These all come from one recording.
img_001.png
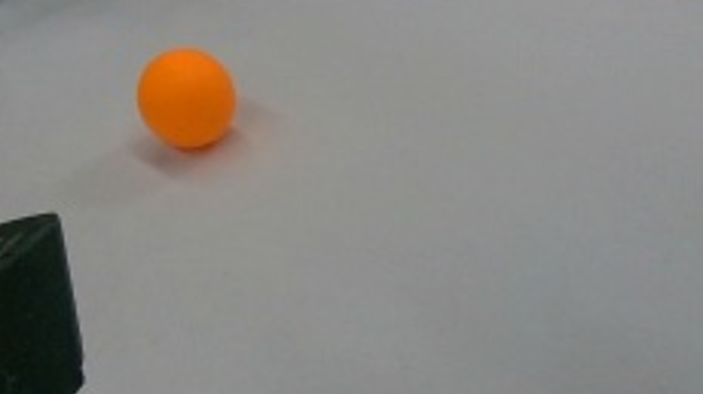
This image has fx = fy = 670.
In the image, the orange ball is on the left.
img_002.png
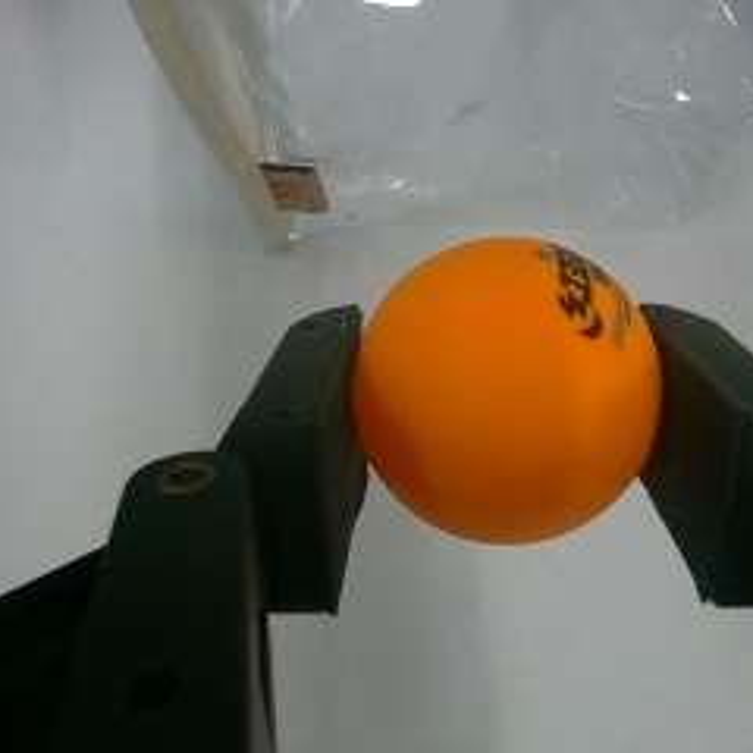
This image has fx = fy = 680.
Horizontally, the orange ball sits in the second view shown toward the right.
